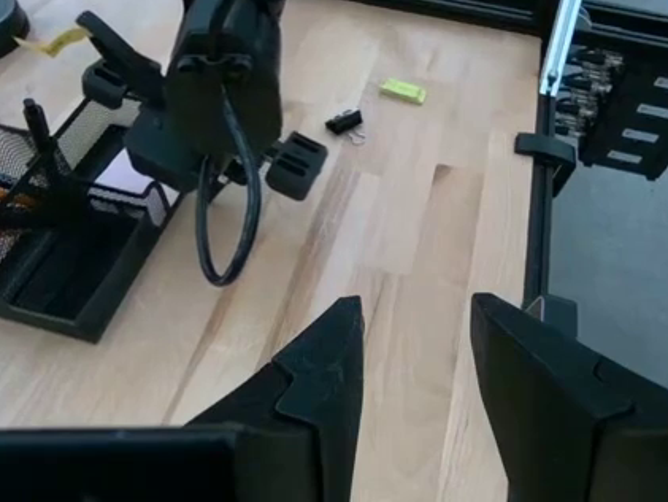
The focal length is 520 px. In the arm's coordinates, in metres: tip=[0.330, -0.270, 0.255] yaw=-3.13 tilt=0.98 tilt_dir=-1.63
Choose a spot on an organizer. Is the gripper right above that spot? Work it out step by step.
Organizer: pixel (46, 274)
Going straight down, the gripper lands at: (336, 498)
Offset right in the image ≈ -0.229 m
Offset up in the image ≈ 0.150 m
Image right, in the arm's axes = (cos(yaw), sin(yaw)) = (cos(-3.13), sin(-3.13)) = (-1.000, -0.012)
Image up, in the arm's axes = (-sin(yaw), cos(yaw)) = (0.012, -1.000)
Move = offset right · image right + offset up · image up = -0.229 · (-1.000, -0.012) + 0.150 · (0.012, -1.000) = (0.231, -0.147) m
Goal = tip + move = (0.330, -0.270) + (0.231, -0.147) = (0.561, -0.417) m
Length of the move = √(0.231² + (-0.147)²) = 0.274 m
Lined up (within 0.02 m)? 0.274 ≥ 0.02, so no
